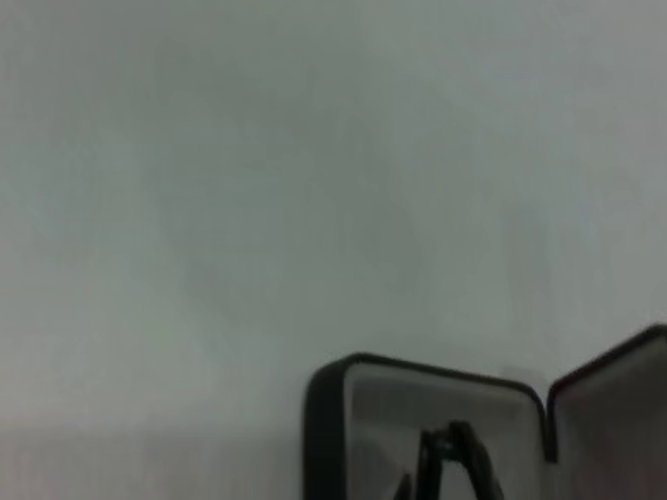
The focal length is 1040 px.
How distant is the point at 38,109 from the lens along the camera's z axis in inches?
7.60

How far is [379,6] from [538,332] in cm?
9.1

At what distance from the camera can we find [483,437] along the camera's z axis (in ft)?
0.748

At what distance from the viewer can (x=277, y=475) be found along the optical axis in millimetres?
205

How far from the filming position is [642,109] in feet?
1.051

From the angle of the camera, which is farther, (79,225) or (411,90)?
(411,90)

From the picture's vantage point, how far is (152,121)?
0.683 feet

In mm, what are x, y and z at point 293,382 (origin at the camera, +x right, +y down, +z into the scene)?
(-8, 27, 213)

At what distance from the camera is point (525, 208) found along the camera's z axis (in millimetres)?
274

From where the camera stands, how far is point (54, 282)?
186 millimetres

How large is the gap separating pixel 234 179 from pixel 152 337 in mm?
41

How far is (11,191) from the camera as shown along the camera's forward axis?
18.6cm

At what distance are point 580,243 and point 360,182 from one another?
76mm

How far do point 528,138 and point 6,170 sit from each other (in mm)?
149

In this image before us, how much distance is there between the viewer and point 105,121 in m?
0.202

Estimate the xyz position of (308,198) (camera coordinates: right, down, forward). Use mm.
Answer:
(-5, -11, 229)

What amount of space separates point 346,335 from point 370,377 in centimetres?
1.5

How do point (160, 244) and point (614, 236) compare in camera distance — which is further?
point (614, 236)

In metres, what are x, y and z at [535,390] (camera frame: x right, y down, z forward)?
(0.046, 0.032, 0.240)

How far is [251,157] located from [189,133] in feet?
0.051
